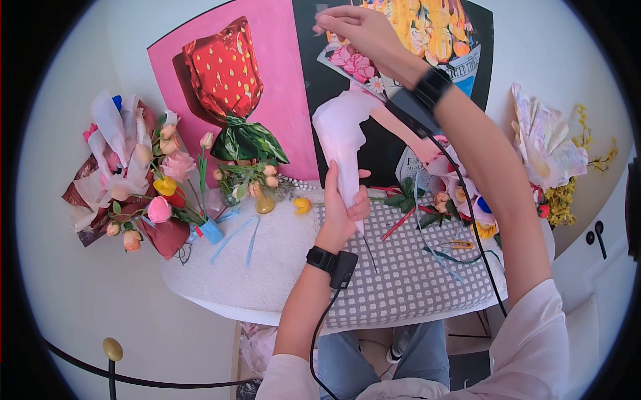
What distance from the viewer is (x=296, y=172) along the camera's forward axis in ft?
1.983

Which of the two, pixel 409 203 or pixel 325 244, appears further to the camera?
pixel 409 203

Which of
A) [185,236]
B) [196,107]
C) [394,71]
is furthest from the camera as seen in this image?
[185,236]

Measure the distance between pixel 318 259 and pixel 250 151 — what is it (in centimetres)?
37.5

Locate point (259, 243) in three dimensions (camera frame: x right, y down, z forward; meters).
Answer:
(-0.176, 0.086, 0.499)

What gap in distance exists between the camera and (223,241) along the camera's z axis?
0.506 metres

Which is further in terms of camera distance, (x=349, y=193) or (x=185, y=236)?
(x=185, y=236)

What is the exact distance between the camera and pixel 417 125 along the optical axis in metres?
0.216

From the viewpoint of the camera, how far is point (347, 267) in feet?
1.124

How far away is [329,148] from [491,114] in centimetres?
44.7

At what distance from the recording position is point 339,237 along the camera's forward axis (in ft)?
1.246

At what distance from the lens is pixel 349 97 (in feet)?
1.143

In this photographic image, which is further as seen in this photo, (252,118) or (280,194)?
(280,194)

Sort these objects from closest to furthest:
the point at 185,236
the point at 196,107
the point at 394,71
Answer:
the point at 394,71
the point at 196,107
the point at 185,236

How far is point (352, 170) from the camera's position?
0.379 meters

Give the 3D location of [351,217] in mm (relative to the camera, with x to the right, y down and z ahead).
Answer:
(45, 16, 399)

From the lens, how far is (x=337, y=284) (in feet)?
1.120

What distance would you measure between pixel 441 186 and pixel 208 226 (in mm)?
652

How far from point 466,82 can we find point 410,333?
2.633 feet

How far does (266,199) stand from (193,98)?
0.362 metres

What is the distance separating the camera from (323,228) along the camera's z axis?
37.9 cm

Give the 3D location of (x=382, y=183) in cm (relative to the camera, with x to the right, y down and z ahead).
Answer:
(14.9, -7.2, 55.1)

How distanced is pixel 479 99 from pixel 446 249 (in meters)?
0.389
